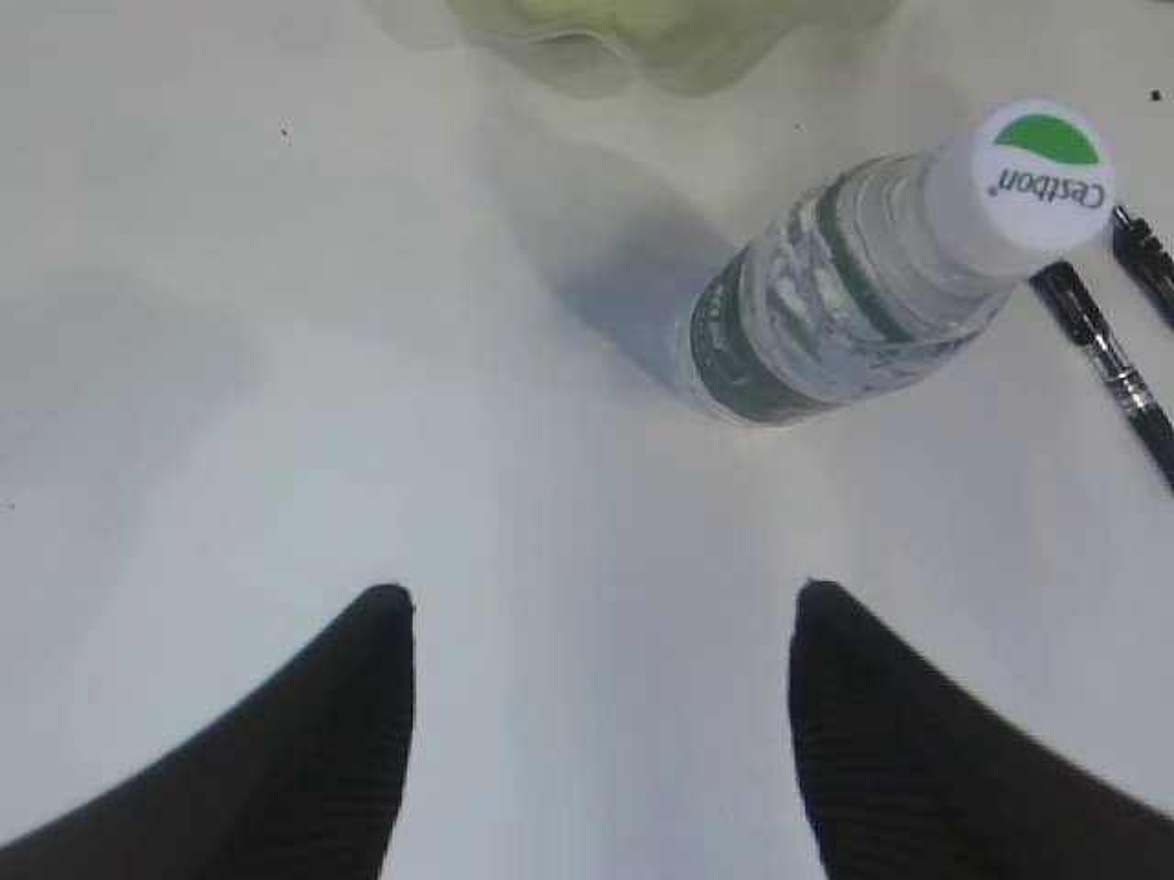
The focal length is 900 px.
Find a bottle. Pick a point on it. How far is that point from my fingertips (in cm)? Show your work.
Where the fingertips would meet: pixel (604, 648), depth ≈ 12.0 cm
Bottle: pixel (899, 257), depth ≈ 19.4 cm
Forward = object depth − fingertip depth = 19.4 − 12.0 = 7.4 cm
Right of the fingertips ≈ 6.4 cm
Down from the fingertips ≈ -6.4 cm
Total distance = √(forward² + right² + down²) = √(7.4² + 6.4² + (-6.4)²) = 11.7 cm
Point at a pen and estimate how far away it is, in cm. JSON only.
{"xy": [1061, 288], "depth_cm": 35.7}
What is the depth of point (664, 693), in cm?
31.4
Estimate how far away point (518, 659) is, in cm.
30.7
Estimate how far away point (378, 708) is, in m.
0.101
